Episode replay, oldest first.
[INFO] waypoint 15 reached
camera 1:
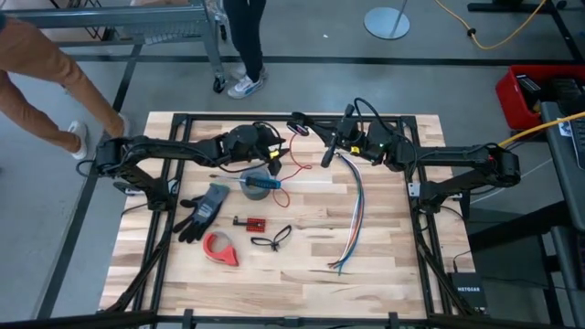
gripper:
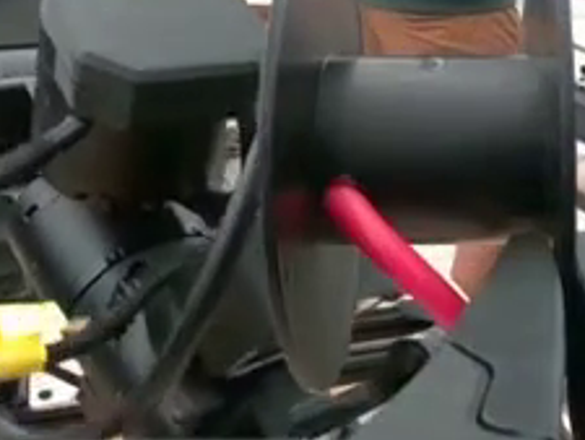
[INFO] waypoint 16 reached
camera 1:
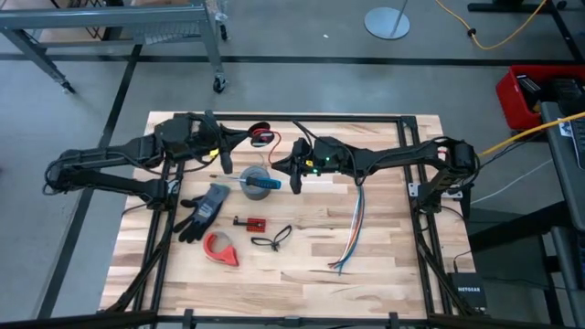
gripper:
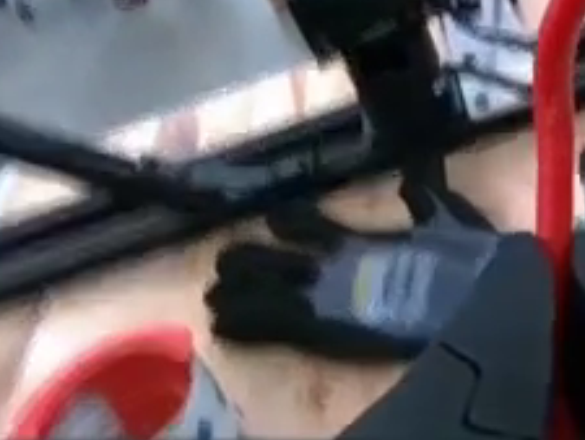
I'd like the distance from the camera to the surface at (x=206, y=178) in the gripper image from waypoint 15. 279 millimetres
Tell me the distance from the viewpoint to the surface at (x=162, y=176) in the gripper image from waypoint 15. 272 millimetres
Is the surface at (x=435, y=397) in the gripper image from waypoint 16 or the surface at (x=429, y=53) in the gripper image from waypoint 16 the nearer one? the surface at (x=435, y=397) in the gripper image from waypoint 16
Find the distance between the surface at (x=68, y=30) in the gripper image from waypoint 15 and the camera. 235 millimetres
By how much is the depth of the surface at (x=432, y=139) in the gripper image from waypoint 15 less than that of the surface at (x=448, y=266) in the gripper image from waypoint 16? 305 millimetres
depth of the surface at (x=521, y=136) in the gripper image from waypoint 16 511 millimetres
